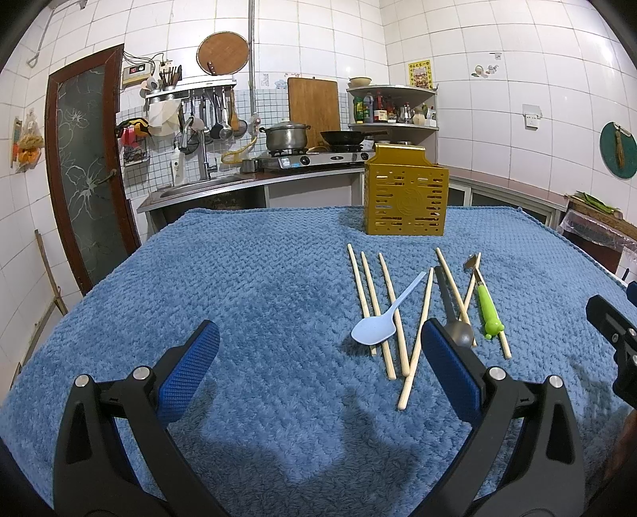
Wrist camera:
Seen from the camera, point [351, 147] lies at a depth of 1499 mm.
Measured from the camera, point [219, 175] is 1451 mm away.
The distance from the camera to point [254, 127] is 1441 mm.
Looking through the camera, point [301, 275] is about 323 mm away.
